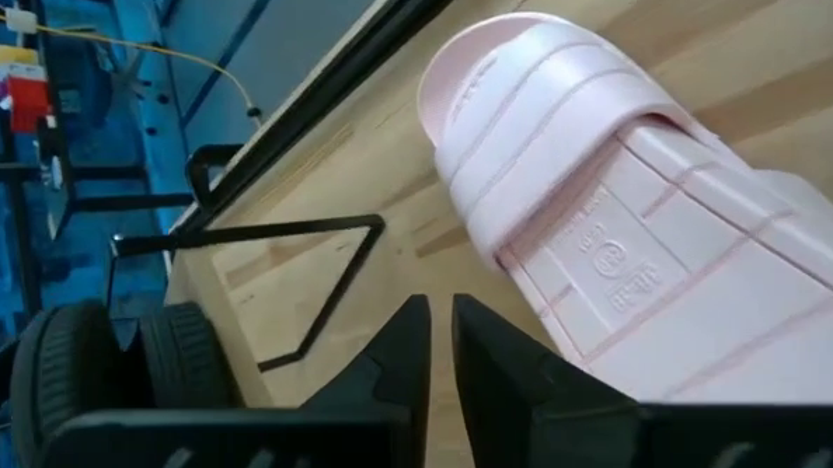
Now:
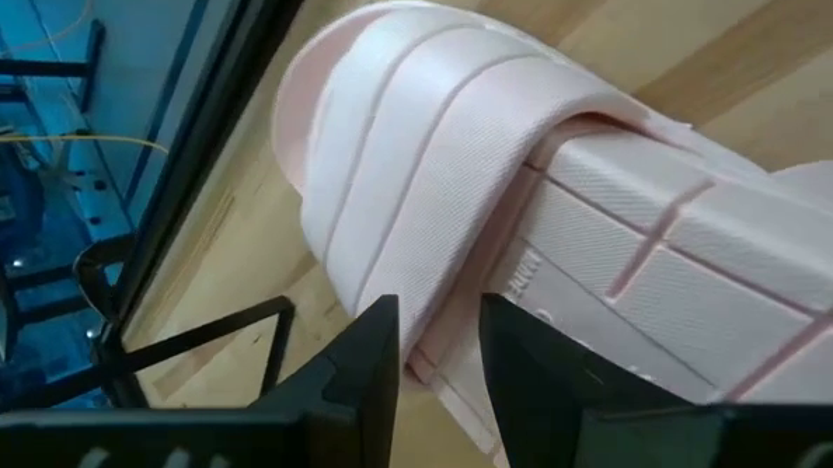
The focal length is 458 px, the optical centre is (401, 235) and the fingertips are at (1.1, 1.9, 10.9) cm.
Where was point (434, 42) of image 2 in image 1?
[567, 51]
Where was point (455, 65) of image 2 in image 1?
[579, 69]
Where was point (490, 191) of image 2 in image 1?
[583, 149]
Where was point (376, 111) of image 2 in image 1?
[518, 90]
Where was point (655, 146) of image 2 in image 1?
[691, 141]
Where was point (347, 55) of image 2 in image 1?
[503, 45]
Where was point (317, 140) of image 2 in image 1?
[461, 103]
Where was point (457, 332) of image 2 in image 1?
[541, 234]
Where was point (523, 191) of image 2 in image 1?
[606, 151]
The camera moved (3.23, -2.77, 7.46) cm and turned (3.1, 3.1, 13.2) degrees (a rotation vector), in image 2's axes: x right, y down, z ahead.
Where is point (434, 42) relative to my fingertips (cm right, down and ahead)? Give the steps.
In image 1: (567, 51)
Lens distortion: small
Corrected for the turn = (567, 51) rotated by (-3.1, -3.1, -13.2) degrees = (495, 53)
Disparity in x = 495 - 434 = 61 px
Pixels from centre = 495 - 401 = 94 px
Depth = (focal length * move right - pixels from centre * move ahead) / disparity = (458 * 3.23 - 94 * 7.46) / 61 = (1479.34 - 701.24) / 61 = 778.1 / 61 = 12.8 cm
Right of the camera = (x - centre x) * depth / focal length = (434 - 401) * 12.8 / 458 = 0.9 cm
Down from the camera = (y - centre y) * depth / focal length = (42 - 235) * 12.8 / 458 = -5.4 cm
Offset = (right, down, depth) - fingertips = (0.9, -5.4, 12.8) - (1.1, 1.9, 10.9) = (-0.2, -7.3, 1.9) cm
Between the fingers? no
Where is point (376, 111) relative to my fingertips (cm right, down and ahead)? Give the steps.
In image 1: (518, 90)
Lens distortion: small
Corrected for the turn = (518, 90) rotated by (-3.1, -3.1, -13.2) degrees = (458, 99)
Disparity in x = 458 - 376 = 82 px
Pixels from centre = 458 - 401 = 57 px
Depth = (focal length * move right - pixels from centre * move ahead) / disparity = (458 * 3.23 - 57 * 7.46) / 82 = (1479.34 - 425.22) / 82 = 1054.12 / 82 = 12.9 cm
Right of the camera = (x - centre x) * depth / focal length = (376 - 401) * 12.9 / 458 = -0.7 cm
Down from the camera = (y - centre y) * depth / focal length = (111 - 235) * 12.9 / 458 = -3.5 cm
Offset = (right, down, depth) - fingertips = (-0.7, -3.5, 12.9) - (1.1, 1.9, 10.9) = (-1.8, -5.4, 2.0) cm
Between the fingers? no
